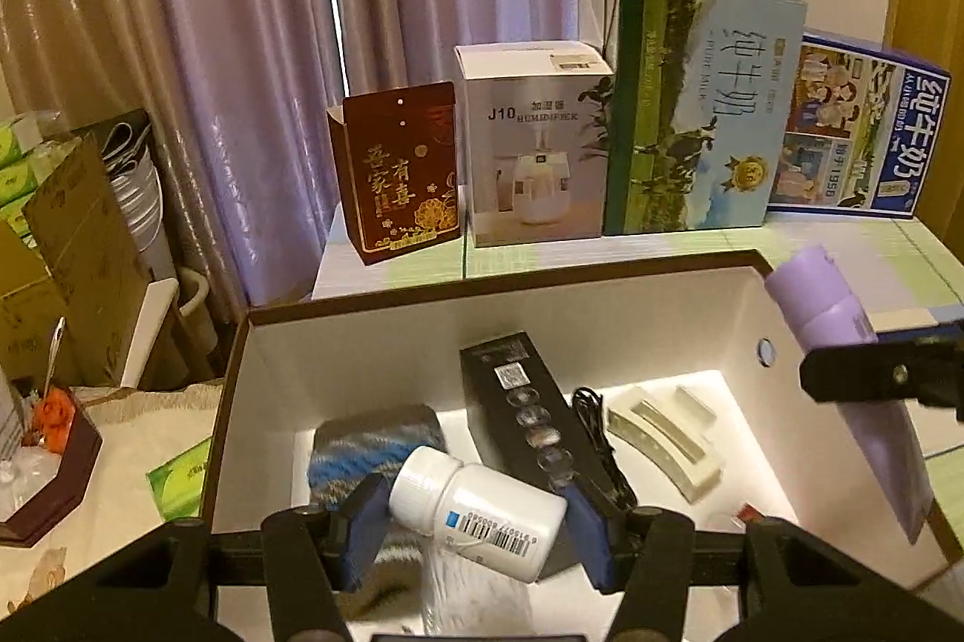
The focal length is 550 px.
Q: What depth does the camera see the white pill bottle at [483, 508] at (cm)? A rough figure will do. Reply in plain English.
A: Along the camera's viewing axis, the white pill bottle at [483, 508] is 14 cm out.
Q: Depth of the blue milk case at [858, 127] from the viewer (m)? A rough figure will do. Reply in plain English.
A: The blue milk case at [858, 127] lies at roughly 0.51 m from the camera.
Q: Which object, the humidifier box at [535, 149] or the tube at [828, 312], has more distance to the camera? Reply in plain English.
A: Comparing the tube at [828, 312] and the humidifier box at [535, 149], the more distant object is the humidifier box.
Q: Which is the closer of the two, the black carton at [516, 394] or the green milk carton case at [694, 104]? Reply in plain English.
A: Weighing the black carton at [516, 394] against the green milk carton case at [694, 104] for camera distance, the nearer is the black carton.
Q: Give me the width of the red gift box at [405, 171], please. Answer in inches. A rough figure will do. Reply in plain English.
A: The width of the red gift box at [405, 171] is 5 in.
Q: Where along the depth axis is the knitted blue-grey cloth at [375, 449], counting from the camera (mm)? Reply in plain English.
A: Along the camera's viewing axis, the knitted blue-grey cloth at [375, 449] is 341 mm out.
